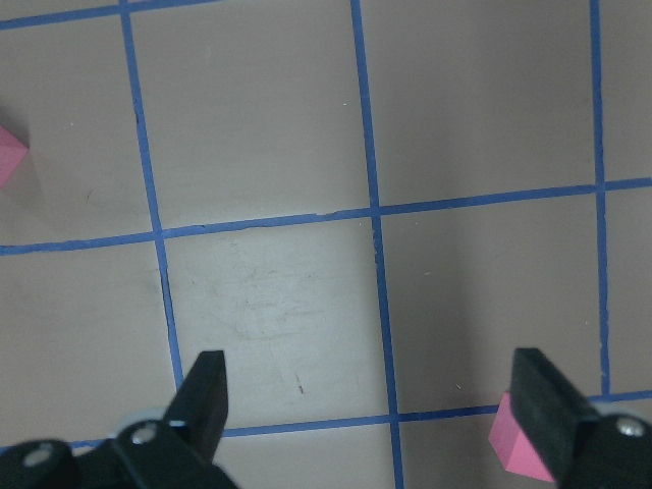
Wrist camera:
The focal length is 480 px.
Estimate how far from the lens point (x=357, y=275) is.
Estimated at 20.7 inches.
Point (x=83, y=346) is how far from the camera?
The camera is 21.4 inches from point (x=83, y=346).
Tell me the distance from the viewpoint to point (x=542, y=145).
Close to 19.8 inches.
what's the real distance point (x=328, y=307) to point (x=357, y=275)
Close to 1.9 inches.
